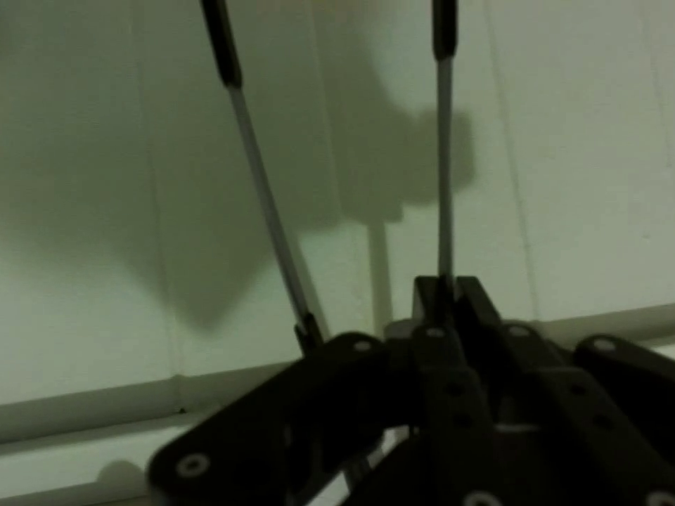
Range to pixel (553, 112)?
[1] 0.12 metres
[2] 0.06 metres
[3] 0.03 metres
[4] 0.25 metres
4

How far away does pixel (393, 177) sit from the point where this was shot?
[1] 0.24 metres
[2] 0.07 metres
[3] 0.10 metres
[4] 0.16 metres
1

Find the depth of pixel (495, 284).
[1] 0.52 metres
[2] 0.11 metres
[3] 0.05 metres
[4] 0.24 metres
4

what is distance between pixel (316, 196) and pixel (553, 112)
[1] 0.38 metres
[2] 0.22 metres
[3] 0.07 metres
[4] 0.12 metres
4

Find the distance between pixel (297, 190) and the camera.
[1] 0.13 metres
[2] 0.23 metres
2

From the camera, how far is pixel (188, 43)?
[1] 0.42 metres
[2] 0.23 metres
2

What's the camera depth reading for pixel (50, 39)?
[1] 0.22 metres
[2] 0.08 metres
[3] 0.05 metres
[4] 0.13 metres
1

